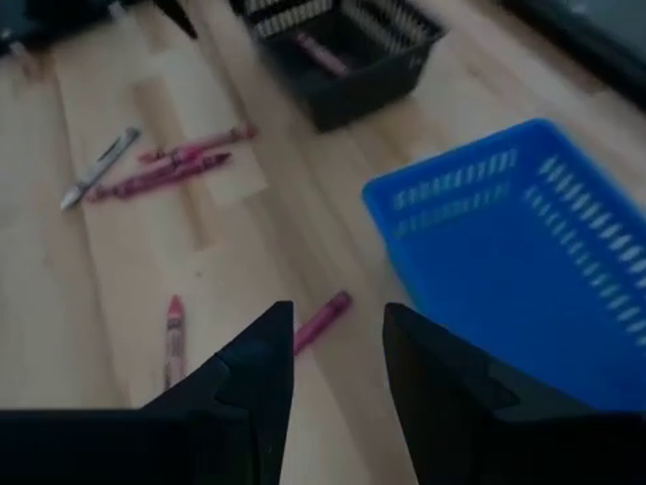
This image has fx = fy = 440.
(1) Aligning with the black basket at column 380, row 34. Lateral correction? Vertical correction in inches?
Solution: 2.1 right, 3.6 up
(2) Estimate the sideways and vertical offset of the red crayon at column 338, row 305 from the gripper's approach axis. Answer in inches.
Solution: 0.4 right, 2.6 down
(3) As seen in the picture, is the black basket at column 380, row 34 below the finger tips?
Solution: No.
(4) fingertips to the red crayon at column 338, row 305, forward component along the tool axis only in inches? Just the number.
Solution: 5.2
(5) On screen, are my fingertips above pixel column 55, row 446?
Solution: Yes.
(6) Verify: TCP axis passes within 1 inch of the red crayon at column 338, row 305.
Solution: No.
